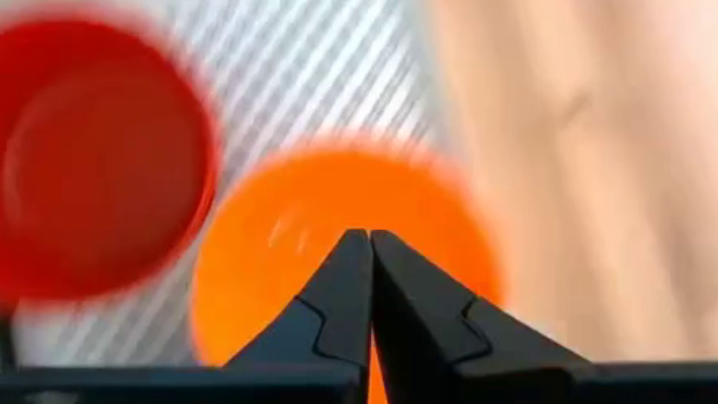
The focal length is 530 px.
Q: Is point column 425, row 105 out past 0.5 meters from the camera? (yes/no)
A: No.
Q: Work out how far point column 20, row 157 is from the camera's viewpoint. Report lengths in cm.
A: About 23.5 centimeters.
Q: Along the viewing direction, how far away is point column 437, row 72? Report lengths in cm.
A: About 25.3 centimeters.
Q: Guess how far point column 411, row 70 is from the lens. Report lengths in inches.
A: About 10.0 inches.
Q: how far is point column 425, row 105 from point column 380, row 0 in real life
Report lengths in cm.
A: About 5.6 centimeters.
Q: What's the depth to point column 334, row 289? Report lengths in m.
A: About 0.078 meters.
